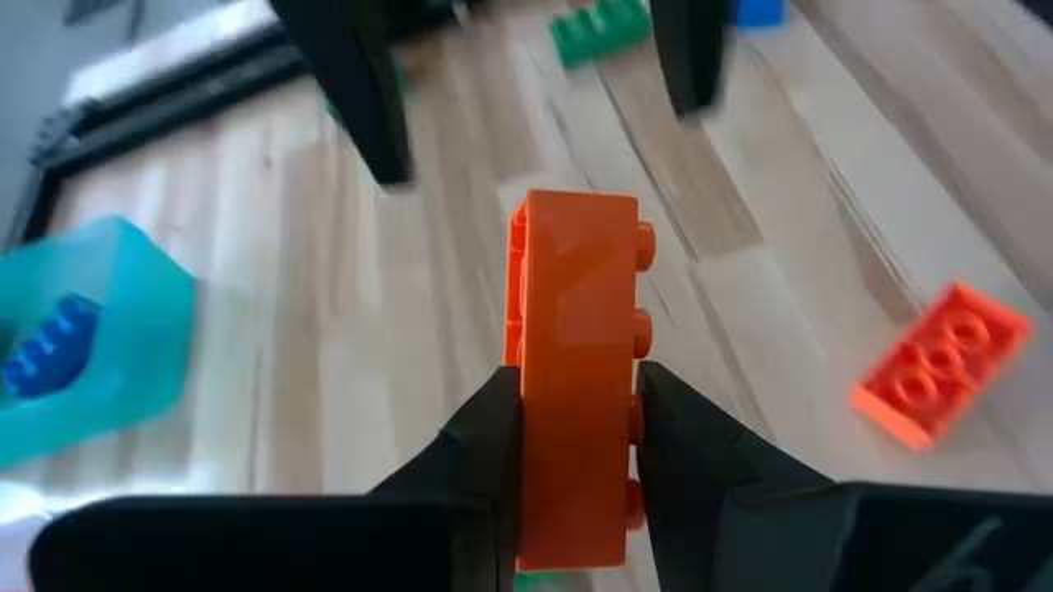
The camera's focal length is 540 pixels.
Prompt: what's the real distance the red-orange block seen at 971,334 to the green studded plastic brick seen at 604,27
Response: 273 mm.

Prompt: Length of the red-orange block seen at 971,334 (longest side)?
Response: 65 mm.

